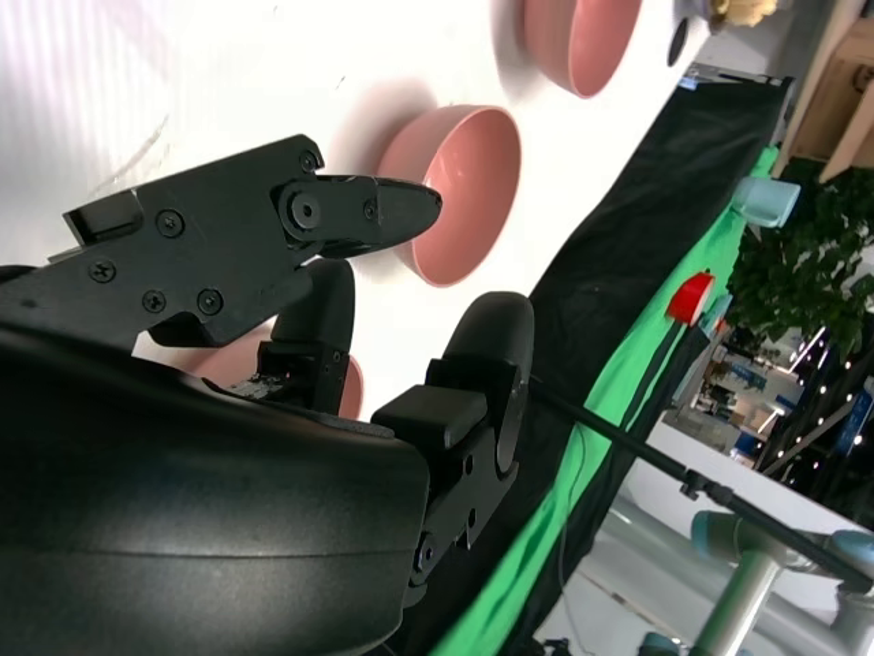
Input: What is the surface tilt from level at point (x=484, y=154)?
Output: 62°
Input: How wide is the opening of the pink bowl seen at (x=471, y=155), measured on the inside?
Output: 10.5 centimeters
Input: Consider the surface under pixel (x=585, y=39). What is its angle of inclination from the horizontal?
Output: 58°
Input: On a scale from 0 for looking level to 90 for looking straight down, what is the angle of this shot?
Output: 29°
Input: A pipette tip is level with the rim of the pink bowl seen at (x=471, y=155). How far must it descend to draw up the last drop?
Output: 4.5 centimeters
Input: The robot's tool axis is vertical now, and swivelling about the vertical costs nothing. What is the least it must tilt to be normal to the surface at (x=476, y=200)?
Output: 67°
